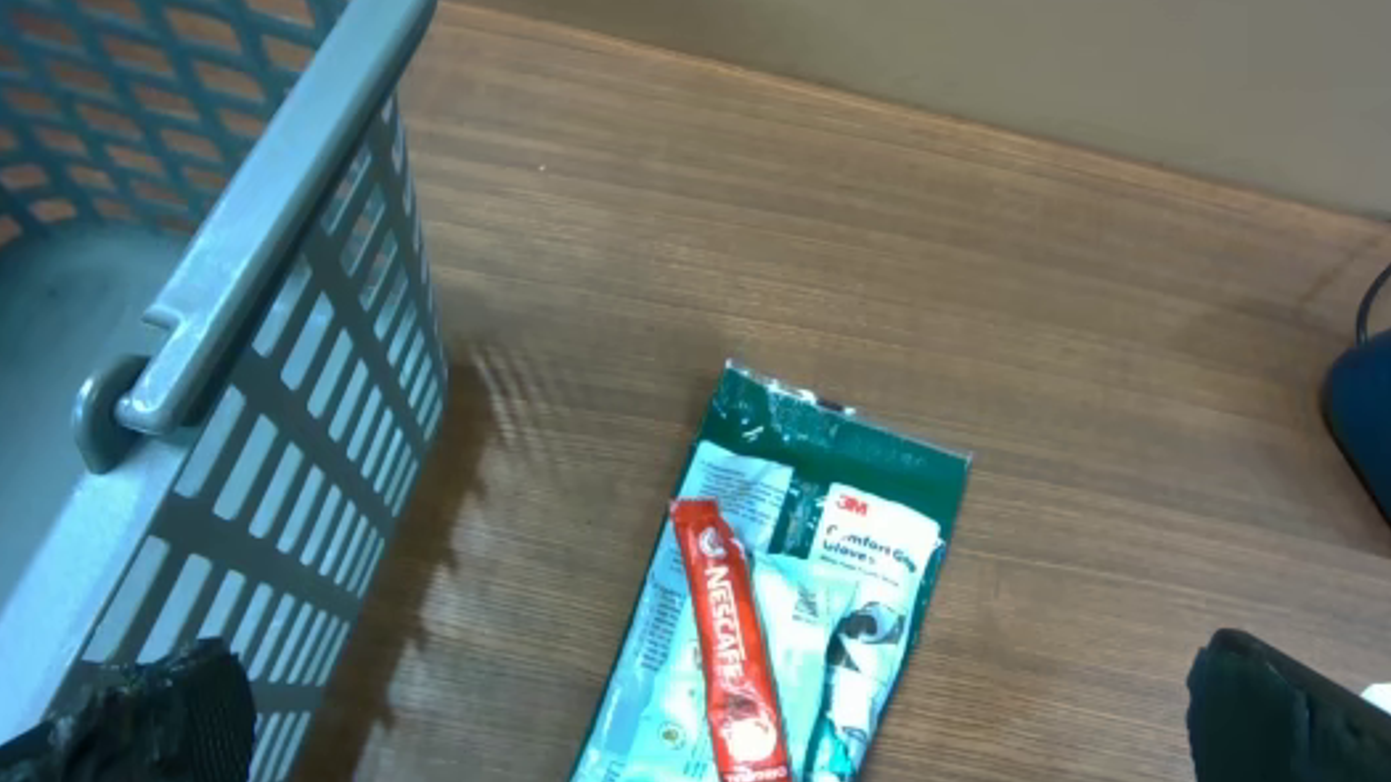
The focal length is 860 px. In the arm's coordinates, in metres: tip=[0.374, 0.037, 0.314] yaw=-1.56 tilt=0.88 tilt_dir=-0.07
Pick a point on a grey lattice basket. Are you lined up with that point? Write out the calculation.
Grey lattice basket: at (170, 353)
Spot straight below the gripper: (670, 741)
Offset right in the image ≈ -0.096 m
Offset up in the image ≈ 0.057 m
Image right, in the arm's axes = (cos(yaw), sin(yaw)) = (cos(-1.56), sin(-1.56)) = (0.011, -1.000)
Image up, in the arm's axes = (-sin(yaw), cos(yaw)) = (1.000, 0.011)
Move = offset right × image right + offset up × image up = -0.096 × (0.011, -1.000) + 0.057 × (1.000, 0.011) = (0.056, 0.097) m
Target = tip + move = (0.374, 0.037) + (0.056, 0.097) = (0.430, 0.134) m
Length of the move = √(0.056² + 0.097²) = 0.112 m
Lined up (within 0.02 m)? 0.112 ≥ 0.02, so no
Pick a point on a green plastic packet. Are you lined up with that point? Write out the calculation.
Green plastic packet: at (835, 494)
Spot straight below the gripper: (670, 741)
Offset right in the image ≈ 0.078 m
Offset up in the image ≈ 0.116 m
Image right, in the arm's axes = (cos(yaw), sin(yaw)) = (cos(-1.56), sin(-1.56)) = (0.011, -1.000)
Image up, in the arm's axes = (-sin(yaw), cos(yaw)) = (1.000, 0.011)
Move = offset right × image right + offset up × image up = 0.078 × (0.011, -1.000) + 0.116 × (1.000, 0.011) = (0.117, -0.077) m
Target = tip + move = (0.374, 0.037) + (0.117, -0.077) = (0.491, -0.040) m
Length of the move = √(0.117² + (-0.077)²) = 0.140 m
Lined up (within 0.02 m)? 0.140 ≥ 0.02, so no
